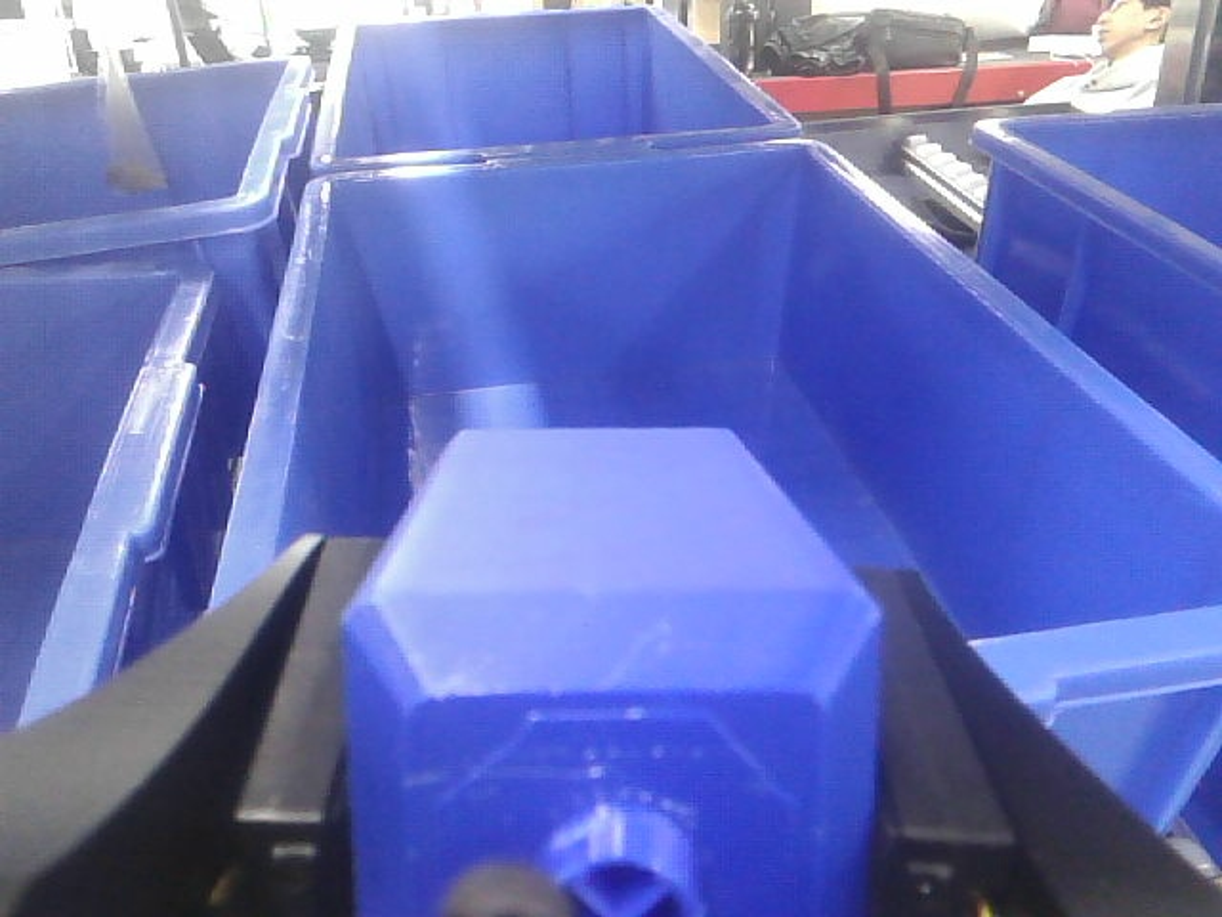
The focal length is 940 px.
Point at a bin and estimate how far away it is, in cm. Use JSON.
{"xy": [464, 86], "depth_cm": 105.1}
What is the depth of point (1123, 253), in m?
0.560
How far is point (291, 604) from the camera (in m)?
0.098
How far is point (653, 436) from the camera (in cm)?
10.9
